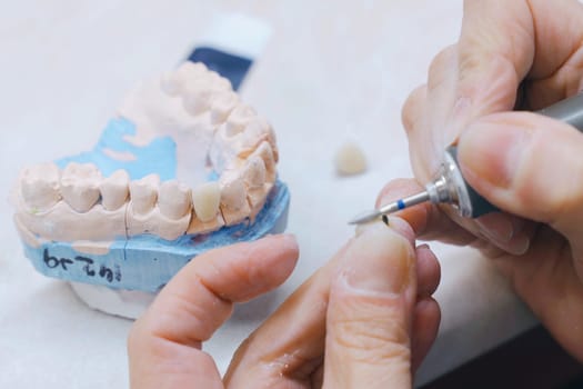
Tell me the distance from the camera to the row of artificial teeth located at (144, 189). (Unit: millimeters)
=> 195 millimetres.
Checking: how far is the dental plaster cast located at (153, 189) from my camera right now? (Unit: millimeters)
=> 196 millimetres.
